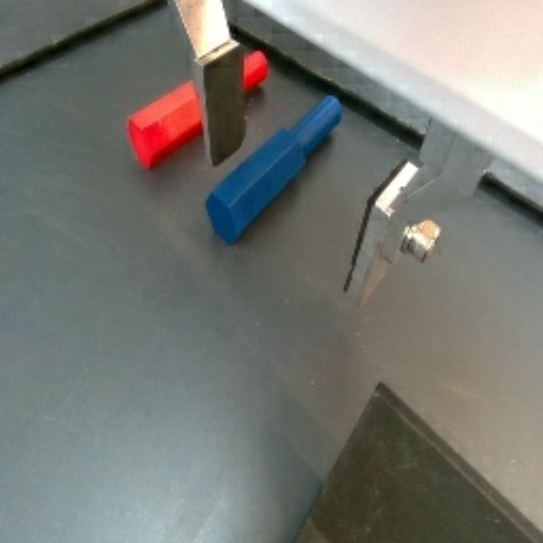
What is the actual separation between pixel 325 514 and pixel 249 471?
0.094 feet

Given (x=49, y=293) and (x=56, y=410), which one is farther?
(x=49, y=293)

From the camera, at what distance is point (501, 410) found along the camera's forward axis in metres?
0.13

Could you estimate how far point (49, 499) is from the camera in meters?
0.11

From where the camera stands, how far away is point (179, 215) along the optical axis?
0.17m

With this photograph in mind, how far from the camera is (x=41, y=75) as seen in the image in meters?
0.23

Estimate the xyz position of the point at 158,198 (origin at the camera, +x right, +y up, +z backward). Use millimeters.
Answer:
(-58, 31, -179)

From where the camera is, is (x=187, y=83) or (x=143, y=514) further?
(x=187, y=83)

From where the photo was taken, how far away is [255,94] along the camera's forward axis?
23.1 cm

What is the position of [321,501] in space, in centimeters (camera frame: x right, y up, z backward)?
(1.8, -5.4, -10.4)

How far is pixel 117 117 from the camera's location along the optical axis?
211mm

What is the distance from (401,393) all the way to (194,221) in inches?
4.52

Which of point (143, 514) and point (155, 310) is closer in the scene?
point (143, 514)

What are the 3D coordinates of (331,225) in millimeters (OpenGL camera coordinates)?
(35, 19, -176)

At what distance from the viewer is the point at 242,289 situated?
0.505 feet

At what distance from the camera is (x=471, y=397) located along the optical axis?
0.14m

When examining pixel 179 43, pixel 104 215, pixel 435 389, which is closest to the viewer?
pixel 435 389

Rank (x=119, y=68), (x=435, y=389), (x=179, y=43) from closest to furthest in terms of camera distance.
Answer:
(x=435, y=389) → (x=119, y=68) → (x=179, y=43)

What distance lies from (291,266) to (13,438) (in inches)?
4.79

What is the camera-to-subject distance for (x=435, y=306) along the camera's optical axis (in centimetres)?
15.5

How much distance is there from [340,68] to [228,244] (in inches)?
5.35

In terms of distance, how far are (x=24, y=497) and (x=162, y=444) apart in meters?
0.04

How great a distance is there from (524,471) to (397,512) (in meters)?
0.07
